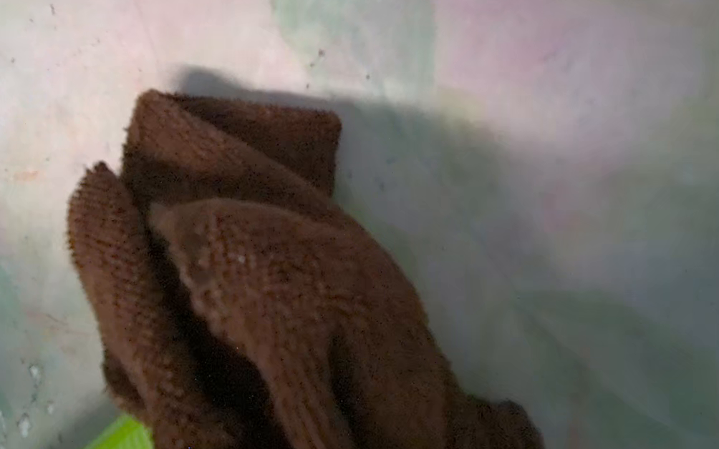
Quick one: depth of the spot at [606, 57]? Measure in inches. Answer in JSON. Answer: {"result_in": 3.6}
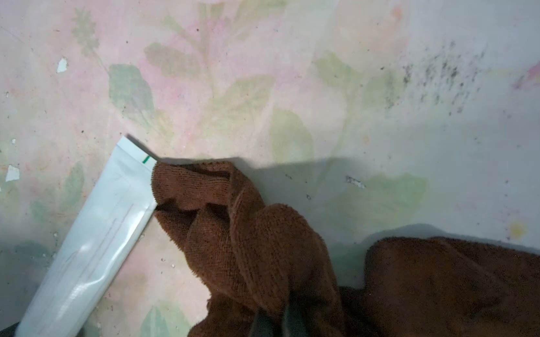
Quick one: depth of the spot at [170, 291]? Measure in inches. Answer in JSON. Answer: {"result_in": 6.0}
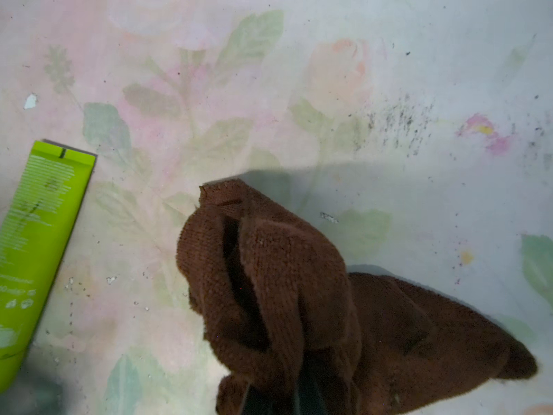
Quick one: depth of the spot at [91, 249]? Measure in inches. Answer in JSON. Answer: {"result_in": 6.4}
